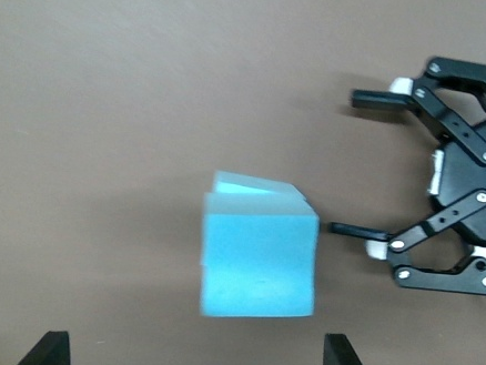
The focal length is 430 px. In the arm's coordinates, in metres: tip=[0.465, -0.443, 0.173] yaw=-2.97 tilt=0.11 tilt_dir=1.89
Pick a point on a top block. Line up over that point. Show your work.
Top block: pixel (260, 266)
Where the gripper would land: (203, 275)
Gap right in the image ≈ 0.029 m
Gap up in the image ≈ 0.004 m
Image right, in the arm's axes = (cos(yaw), sin(yaw)) = (cos(-2.97), sin(-2.97)) = (-0.985, -0.171)
Image up, in the arm's axes = (-sin(yaw), cos(yaw)) = (0.171, -0.985)
Move = gap right · image right + gap up · image up = 0.029 · (-0.985, -0.171) + 0.004 · (0.171, -0.985) = (-0.028, -0.009) m
Target = tip + move = (0.465, -0.443) + (-0.028, -0.009) = (0.437, -0.452) m
Distance to move = √((-0.028)² + (-0.009)²) = 0.029 m
Lined up before the move (within 0.02 m)? 0.029 ≥ 0.02, so no
